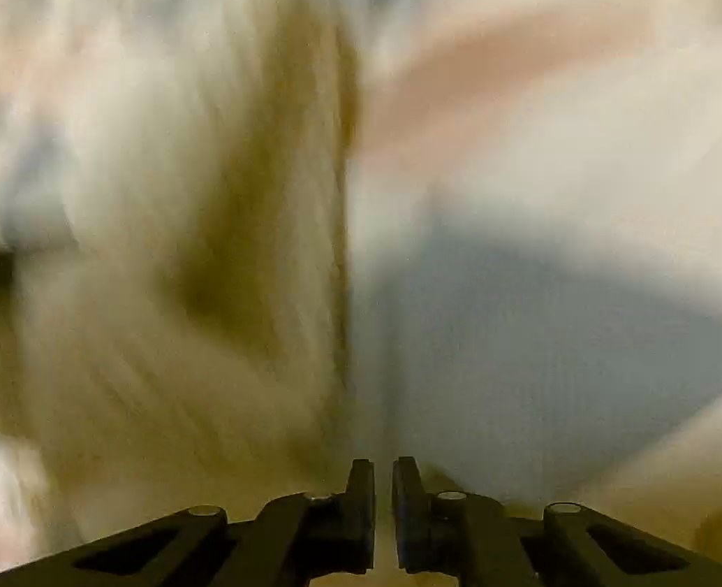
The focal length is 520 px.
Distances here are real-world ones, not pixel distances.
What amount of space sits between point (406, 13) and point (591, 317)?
18.4cm

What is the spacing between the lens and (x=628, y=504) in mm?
129

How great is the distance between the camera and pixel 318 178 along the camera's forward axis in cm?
22.6

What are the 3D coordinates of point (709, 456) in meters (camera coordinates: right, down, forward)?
(0.098, 0.043, 0.118)

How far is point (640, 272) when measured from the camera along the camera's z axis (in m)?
0.15

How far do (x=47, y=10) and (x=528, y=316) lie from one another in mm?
896

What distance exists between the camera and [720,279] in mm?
130

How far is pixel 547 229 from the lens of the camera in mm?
172

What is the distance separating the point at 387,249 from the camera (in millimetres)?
209

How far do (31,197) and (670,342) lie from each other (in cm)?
56.6

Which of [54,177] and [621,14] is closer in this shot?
[621,14]

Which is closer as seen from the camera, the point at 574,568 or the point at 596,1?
the point at 574,568

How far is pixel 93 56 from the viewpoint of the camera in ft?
1.62

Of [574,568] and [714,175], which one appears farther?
[714,175]

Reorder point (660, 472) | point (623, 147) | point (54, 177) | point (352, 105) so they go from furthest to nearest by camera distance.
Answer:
point (54, 177)
point (352, 105)
point (623, 147)
point (660, 472)

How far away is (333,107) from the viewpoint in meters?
0.23

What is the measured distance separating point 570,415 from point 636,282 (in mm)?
46

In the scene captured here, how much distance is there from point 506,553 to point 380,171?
0.18 meters

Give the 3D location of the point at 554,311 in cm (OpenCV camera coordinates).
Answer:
(6.2, 0.5, 16.1)

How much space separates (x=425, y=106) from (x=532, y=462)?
154 millimetres

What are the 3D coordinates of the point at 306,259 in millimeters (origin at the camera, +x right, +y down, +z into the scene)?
(-22, -14, 218)

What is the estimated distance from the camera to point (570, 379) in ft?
0.49

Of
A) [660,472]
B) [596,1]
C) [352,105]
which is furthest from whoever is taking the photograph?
[352,105]
